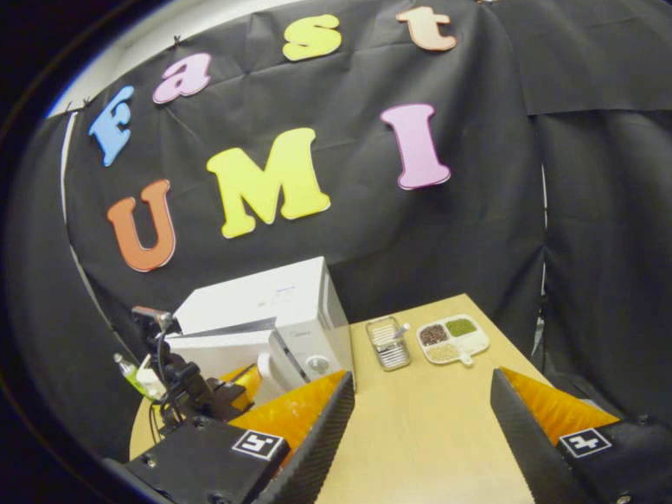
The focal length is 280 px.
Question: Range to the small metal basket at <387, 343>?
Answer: Roughly 596 mm

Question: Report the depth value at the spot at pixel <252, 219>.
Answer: Roughly 830 mm

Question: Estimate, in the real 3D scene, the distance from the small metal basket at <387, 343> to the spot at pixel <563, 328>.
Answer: Roughly 763 mm

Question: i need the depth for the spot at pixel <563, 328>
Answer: Roughly 745 mm

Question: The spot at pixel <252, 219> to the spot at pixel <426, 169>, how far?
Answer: Roughly 556 mm

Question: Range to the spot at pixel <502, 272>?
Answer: Roughly 835 mm

